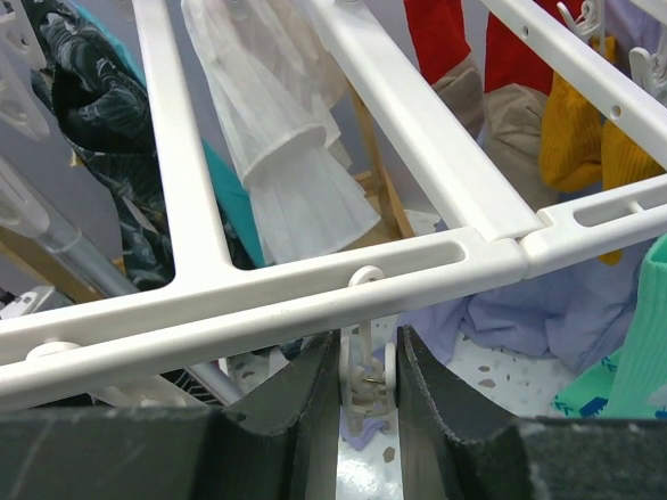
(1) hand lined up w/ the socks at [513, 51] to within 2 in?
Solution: no
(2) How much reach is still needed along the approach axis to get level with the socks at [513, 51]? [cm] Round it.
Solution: 30 cm
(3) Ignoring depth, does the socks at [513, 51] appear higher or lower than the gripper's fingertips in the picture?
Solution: higher
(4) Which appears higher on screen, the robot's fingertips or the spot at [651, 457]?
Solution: the robot's fingertips
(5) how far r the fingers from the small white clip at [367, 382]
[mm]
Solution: 26 mm
